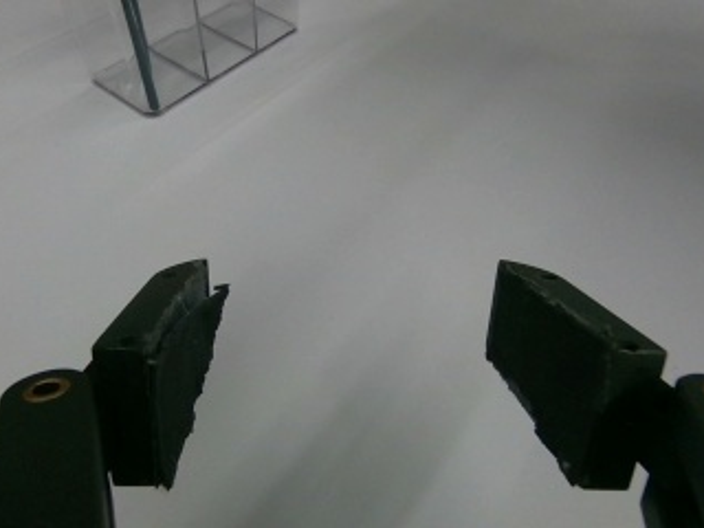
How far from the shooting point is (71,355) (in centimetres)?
17.6

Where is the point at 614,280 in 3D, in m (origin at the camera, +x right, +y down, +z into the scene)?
(0.116, 0.007, 0.221)

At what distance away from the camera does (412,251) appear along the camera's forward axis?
220 millimetres

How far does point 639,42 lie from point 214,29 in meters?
0.281

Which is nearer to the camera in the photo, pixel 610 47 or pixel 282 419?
pixel 282 419

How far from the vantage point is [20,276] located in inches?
7.63

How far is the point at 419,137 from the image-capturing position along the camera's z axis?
0.870 feet

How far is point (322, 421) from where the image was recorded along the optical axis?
0.172 m

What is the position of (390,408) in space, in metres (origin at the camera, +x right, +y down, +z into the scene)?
(0.014, 0.053, 0.177)

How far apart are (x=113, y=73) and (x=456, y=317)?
22.1 centimetres

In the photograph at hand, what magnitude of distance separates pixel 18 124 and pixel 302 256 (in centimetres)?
18.0

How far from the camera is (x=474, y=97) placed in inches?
11.39

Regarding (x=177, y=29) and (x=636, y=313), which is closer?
(x=636, y=313)

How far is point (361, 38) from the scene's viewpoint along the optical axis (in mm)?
318

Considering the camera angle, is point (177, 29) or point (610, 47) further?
point (610, 47)

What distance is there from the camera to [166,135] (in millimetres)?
250

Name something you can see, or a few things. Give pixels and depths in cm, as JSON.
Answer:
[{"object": "organizer", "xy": [196, 51], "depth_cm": 25.7}]

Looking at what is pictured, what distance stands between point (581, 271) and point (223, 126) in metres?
0.194
